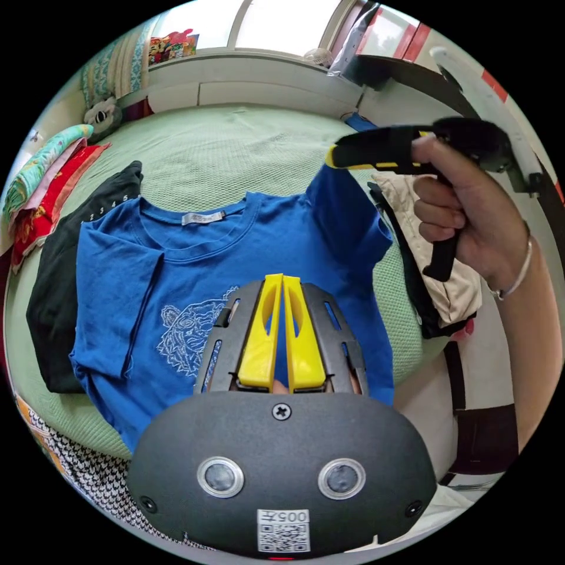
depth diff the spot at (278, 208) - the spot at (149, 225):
3.5 inches
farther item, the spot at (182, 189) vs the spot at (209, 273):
the spot at (182, 189)
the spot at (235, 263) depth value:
9.0 inches
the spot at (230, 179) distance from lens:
11.6 inches
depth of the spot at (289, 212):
11.3 inches
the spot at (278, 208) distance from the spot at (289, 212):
0.8 inches
